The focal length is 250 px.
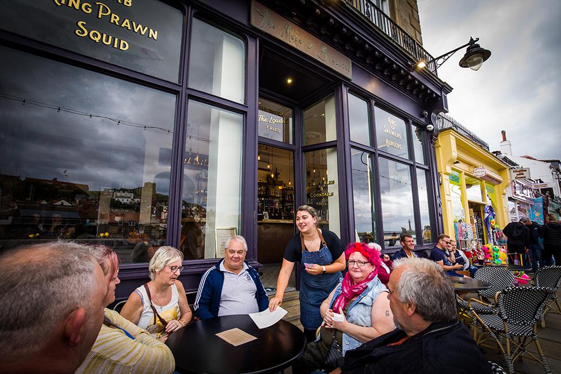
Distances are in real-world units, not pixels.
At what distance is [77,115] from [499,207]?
1822 centimetres

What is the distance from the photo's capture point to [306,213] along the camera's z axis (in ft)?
9.39

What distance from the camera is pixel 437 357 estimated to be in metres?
1.10

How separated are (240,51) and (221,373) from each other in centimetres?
422

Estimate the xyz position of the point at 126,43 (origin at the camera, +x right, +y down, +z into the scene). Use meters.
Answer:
(-1.93, -1.80, 3.11)

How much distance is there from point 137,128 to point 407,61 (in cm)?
660

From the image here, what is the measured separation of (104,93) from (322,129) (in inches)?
160

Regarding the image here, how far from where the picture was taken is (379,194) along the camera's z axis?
5.69 metres

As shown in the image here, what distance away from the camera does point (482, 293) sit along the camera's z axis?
4.08 metres

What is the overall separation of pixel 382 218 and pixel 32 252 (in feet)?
19.3

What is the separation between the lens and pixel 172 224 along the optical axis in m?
3.04

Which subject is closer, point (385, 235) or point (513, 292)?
point (513, 292)

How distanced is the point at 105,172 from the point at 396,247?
19.3 ft

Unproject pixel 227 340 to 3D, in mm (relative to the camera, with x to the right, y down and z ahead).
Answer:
(-383, 1106, 1789)

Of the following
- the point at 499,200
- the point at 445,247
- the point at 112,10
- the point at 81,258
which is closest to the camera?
the point at 81,258

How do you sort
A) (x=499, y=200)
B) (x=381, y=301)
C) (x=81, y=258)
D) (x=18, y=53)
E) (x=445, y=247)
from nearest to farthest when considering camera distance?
(x=81, y=258), (x=381, y=301), (x=18, y=53), (x=445, y=247), (x=499, y=200)

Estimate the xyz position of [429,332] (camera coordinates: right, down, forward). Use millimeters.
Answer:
(724, 708, 1205)

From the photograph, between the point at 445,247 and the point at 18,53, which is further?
the point at 445,247

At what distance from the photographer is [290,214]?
9578mm

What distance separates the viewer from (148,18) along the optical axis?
331 centimetres

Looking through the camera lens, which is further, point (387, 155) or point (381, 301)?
point (387, 155)

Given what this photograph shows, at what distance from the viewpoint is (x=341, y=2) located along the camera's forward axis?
4.77 metres

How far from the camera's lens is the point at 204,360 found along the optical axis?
1531 mm
